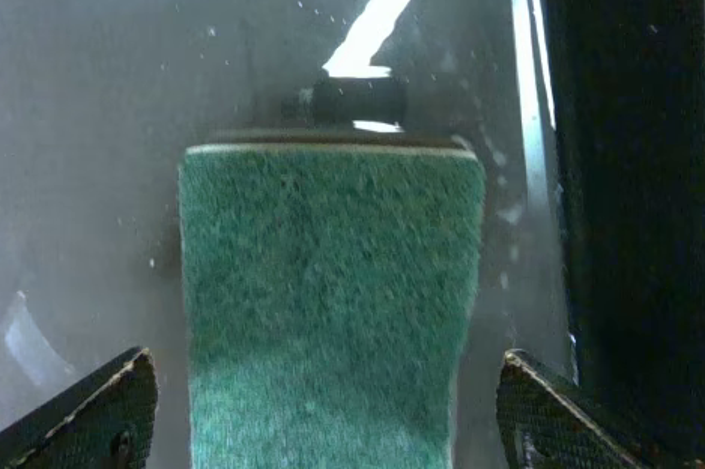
How far should the fingers shift up or down, in the wrist frame, to be in line with the green sponge in cm?
3 cm up.
Let me know the depth of the green sponge. [cm]
About 8 cm.
